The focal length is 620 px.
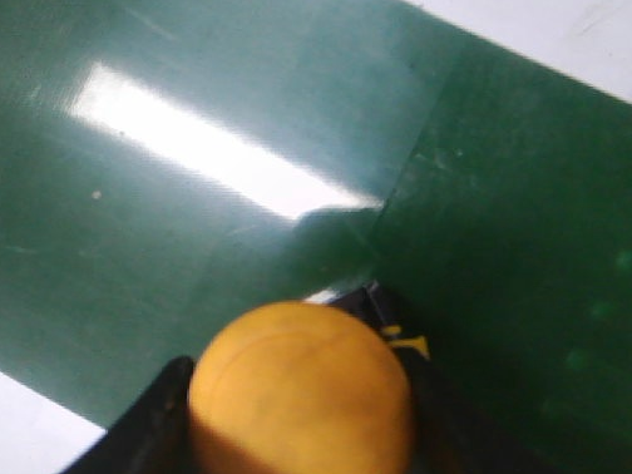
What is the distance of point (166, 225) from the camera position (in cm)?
17.8

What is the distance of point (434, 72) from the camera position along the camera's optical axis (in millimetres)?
172

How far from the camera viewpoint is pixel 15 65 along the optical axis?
0.597ft

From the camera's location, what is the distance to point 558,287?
0.170 metres

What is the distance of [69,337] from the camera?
18.0 cm

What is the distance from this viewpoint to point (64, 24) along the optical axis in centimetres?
18.1

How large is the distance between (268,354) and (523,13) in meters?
0.197

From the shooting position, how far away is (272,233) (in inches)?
6.91

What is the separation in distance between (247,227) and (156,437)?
0.097m

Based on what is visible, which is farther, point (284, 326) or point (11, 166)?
point (11, 166)

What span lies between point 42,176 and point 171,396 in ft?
0.368

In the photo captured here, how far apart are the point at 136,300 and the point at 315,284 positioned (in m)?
0.053

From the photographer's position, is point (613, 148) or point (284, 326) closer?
point (284, 326)

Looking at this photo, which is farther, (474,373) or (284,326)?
(474,373)

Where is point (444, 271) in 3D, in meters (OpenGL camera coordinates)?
(0.035, -0.009, -0.172)

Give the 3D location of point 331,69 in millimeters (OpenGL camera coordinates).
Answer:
(4, 47, -174)

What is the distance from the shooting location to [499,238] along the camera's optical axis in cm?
17.1

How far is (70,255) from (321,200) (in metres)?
0.076

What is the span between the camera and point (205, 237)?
177 mm

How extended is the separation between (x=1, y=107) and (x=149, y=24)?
2.02 inches

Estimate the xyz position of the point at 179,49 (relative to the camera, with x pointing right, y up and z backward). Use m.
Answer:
(-0.039, 0.054, -0.178)
